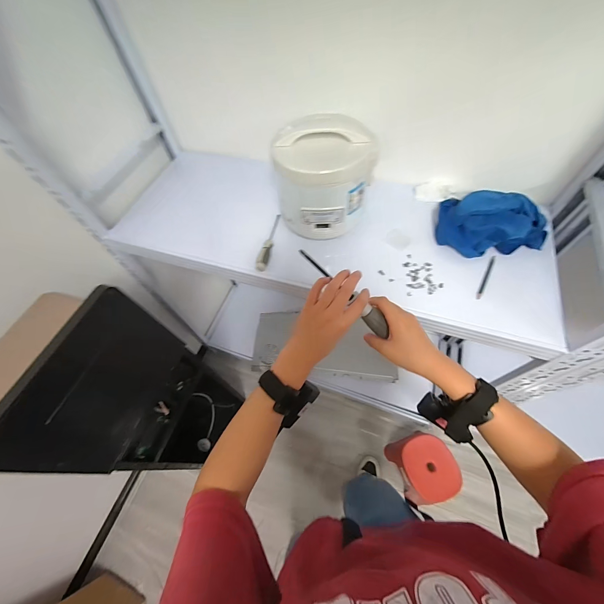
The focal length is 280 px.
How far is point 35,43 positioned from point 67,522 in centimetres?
141.7

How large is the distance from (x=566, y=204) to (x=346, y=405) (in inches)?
44.26

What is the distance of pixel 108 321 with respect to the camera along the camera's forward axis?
0.55 metres

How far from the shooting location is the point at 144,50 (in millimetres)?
739

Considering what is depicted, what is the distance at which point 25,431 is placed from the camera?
44.8cm

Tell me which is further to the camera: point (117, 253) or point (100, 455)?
point (117, 253)

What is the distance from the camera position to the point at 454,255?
64.3 centimetres

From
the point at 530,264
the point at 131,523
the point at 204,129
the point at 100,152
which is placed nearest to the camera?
the point at 530,264

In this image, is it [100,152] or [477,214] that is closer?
[477,214]

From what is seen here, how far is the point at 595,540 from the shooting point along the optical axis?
0.736ft

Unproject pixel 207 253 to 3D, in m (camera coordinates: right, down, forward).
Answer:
(-0.375, -0.190, 1.108)

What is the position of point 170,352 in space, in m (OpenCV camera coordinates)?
(-0.356, 0.137, 0.759)

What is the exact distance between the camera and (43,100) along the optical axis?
58.9 centimetres

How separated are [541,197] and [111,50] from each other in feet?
3.69

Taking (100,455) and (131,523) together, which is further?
(131,523)

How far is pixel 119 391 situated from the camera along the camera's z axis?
631 millimetres

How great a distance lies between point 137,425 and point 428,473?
1020 millimetres

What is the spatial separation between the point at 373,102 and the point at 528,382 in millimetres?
790

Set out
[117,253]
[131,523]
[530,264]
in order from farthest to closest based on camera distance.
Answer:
[131,523], [117,253], [530,264]

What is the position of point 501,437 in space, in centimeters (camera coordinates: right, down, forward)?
(23.9, 16.3, 33.6)

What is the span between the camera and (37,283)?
0.58 m

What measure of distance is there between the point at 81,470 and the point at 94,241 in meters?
0.56

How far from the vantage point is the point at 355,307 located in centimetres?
37.4
